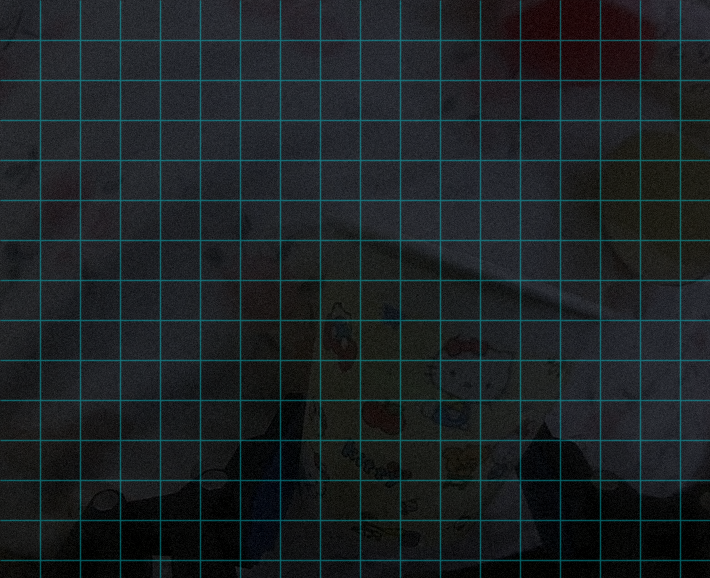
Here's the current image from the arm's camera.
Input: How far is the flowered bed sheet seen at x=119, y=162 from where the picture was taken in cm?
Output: 9.5
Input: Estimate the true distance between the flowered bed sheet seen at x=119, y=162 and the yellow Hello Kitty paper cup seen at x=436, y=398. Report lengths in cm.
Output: 10.5
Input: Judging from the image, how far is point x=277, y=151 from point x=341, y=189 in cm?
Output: 2.4
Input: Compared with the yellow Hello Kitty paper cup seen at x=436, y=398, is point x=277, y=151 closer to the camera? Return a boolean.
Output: False
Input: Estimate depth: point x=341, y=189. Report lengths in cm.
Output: 12.3
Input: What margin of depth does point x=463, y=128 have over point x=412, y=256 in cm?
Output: 7.3
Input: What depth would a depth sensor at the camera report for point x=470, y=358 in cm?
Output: 6.4
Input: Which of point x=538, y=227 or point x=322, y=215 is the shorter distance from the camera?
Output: point x=322, y=215
